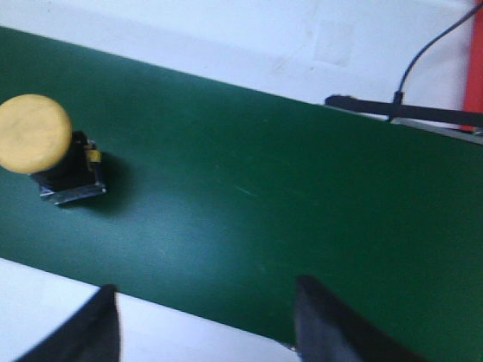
**Question:** Which way and how far, horizontally and vertically, to line the fingers up with the yellow button at pixel (28,132)?
**Answer:** You'd go 7.9 cm left and 3.2 cm up.

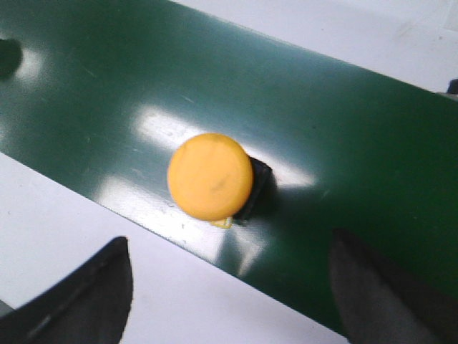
**Question:** Which way and how far, horizontally and vertically, to line the fingers up with the yellow button at pixel (210,177)?
**Answer:** You'd go 0.9 cm left and 1.2 cm up.

